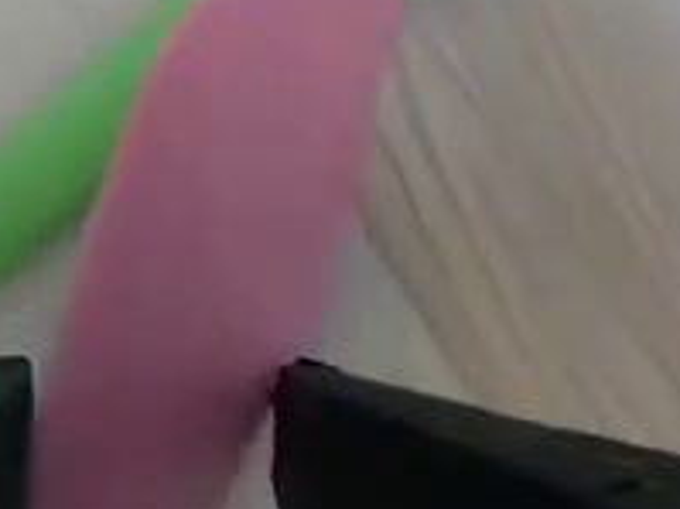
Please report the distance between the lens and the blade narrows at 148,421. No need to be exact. 11 centimeters.
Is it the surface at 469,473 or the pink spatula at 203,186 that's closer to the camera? The surface at 469,473.
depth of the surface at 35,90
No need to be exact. 12 centimeters.
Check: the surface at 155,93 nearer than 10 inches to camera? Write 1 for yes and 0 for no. 1
